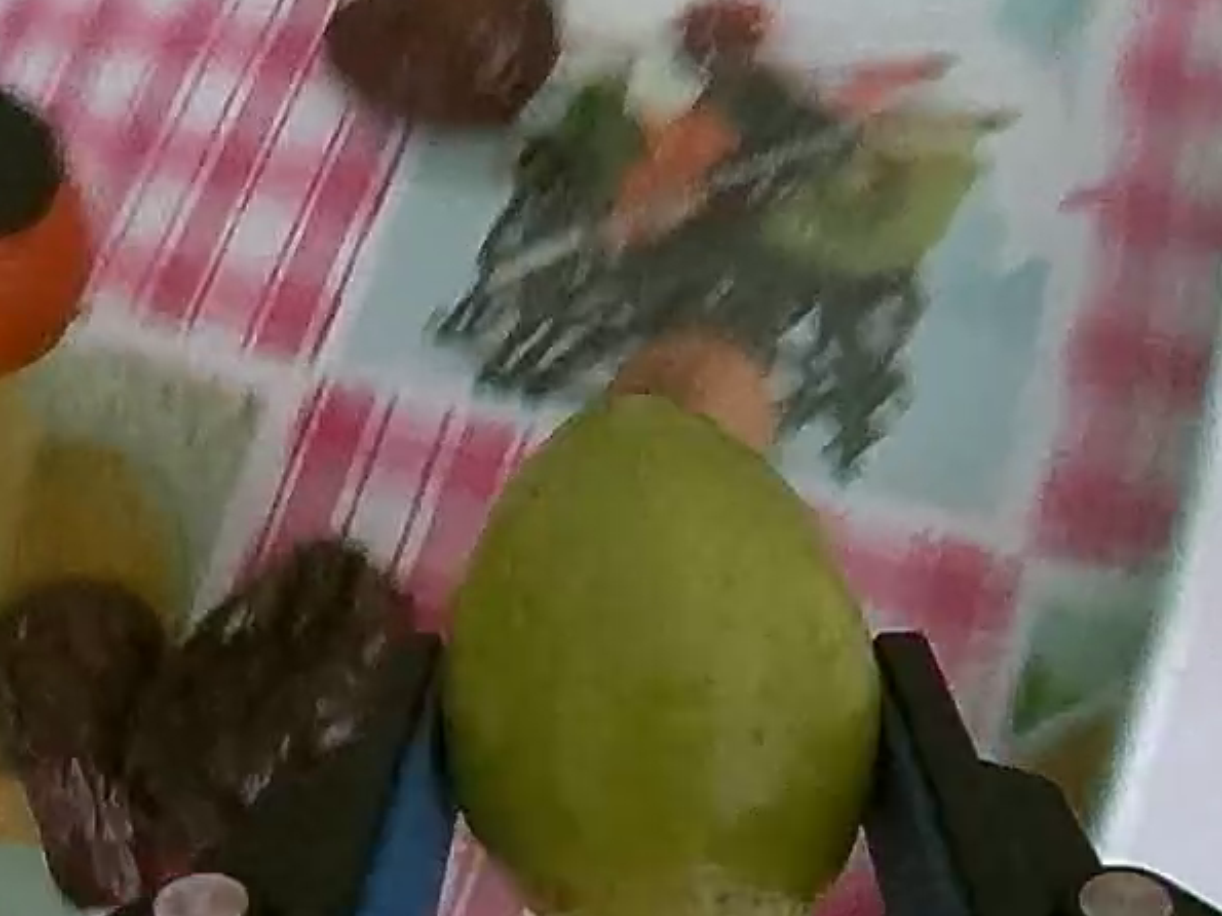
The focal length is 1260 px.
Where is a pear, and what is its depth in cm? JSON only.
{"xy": [664, 682], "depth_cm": 9.7}
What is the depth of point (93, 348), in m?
0.228
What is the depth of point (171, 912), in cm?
7.7
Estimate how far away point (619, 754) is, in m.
0.096
